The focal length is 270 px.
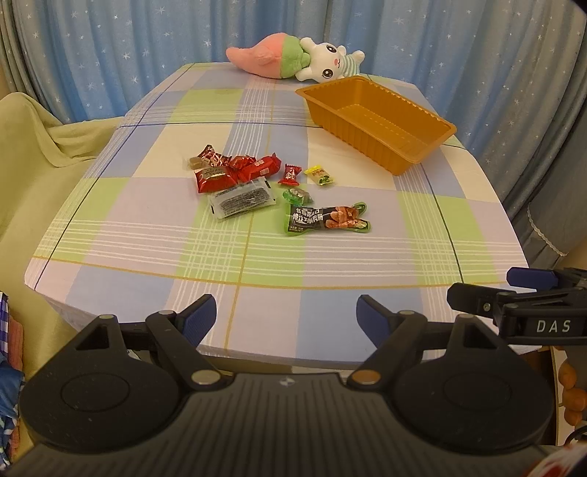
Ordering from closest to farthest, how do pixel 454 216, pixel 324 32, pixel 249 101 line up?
pixel 454 216
pixel 249 101
pixel 324 32

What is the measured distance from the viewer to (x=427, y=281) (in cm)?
31.3

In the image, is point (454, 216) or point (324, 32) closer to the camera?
point (454, 216)

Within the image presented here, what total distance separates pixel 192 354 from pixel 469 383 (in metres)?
0.07

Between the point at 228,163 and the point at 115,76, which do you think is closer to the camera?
the point at 228,163

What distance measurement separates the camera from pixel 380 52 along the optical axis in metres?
0.75

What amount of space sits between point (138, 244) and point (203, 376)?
318 millimetres

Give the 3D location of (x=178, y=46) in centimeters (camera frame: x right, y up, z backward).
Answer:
(-38.9, 67.3, -76.3)

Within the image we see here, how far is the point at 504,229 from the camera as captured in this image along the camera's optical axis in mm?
375

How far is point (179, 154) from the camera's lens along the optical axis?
44.5 cm

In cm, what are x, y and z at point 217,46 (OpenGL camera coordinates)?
(-24.2, 64.9, -77.4)

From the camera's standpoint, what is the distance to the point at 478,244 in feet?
1.16

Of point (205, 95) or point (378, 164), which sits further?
point (205, 95)

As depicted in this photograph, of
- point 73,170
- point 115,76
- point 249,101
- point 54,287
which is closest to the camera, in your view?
point 54,287

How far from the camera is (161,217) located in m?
0.36

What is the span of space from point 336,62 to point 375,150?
0.36 metres

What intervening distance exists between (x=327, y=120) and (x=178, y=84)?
1.513 ft

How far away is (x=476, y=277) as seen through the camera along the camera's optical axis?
0.32m

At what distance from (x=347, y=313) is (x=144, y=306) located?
0.23 m

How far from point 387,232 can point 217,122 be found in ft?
1.27

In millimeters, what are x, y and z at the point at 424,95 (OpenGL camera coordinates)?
(553, 553, -900)

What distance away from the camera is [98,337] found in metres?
0.07

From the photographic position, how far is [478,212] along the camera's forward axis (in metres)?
0.40
